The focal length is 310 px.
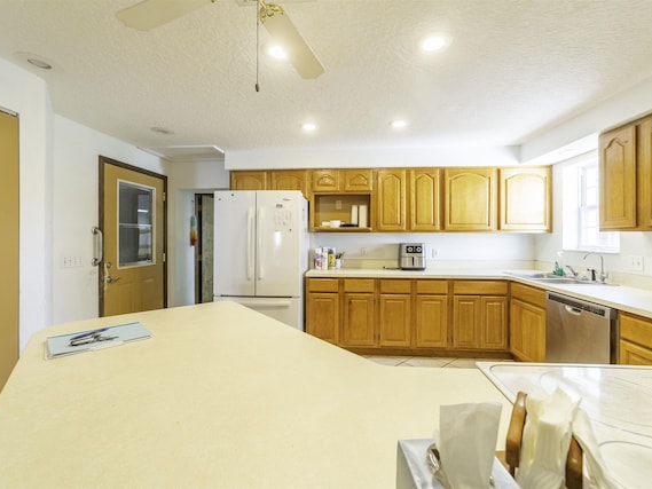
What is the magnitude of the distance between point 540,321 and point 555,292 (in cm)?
34

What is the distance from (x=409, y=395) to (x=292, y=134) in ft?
9.06

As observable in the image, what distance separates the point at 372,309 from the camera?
10.8 feet

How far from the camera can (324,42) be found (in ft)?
5.33

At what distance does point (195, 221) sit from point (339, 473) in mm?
4265

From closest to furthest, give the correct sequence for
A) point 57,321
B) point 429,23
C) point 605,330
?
point 429,23 → point 605,330 → point 57,321

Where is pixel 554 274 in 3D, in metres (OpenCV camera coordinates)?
(2.30, 0.30, 3.14)

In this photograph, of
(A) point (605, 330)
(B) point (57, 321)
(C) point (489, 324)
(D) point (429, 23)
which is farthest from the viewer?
(C) point (489, 324)

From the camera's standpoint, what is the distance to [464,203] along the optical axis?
3.46 m

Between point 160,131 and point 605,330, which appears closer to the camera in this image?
point 605,330

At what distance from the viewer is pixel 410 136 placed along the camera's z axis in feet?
10.3

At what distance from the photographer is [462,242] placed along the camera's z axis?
3.79 meters

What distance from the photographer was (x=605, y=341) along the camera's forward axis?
1963 mm

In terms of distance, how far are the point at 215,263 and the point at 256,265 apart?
418 mm

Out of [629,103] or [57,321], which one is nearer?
[629,103]

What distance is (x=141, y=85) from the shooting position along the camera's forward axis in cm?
207

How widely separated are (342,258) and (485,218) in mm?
1696

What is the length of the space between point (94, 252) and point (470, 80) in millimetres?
3437

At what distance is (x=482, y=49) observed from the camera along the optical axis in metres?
1.69

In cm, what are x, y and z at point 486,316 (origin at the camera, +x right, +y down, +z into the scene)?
(165, 74, 319)

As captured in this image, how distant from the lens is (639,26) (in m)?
1.53

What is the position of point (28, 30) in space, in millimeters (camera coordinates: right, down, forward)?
(-1505, -1082, 1526)

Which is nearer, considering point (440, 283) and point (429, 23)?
point (429, 23)
